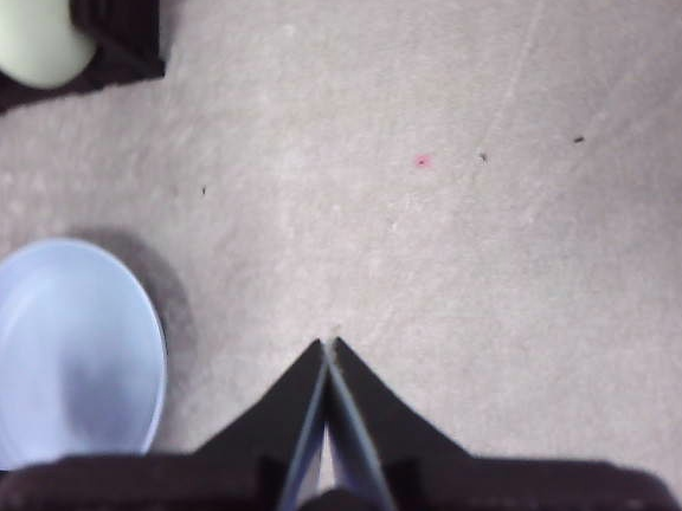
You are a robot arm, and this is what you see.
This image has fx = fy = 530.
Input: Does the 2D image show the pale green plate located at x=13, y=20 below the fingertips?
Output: No
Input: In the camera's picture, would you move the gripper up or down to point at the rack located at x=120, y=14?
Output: Up
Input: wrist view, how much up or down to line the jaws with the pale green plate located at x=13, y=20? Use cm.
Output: Up: 8.4 cm
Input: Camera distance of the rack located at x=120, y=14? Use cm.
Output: ~38.4 cm
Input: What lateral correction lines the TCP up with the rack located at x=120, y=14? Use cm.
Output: Left: 14.9 cm
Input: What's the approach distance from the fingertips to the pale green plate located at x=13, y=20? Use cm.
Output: ~21.8 cm
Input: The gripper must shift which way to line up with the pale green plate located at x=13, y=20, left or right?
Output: Left
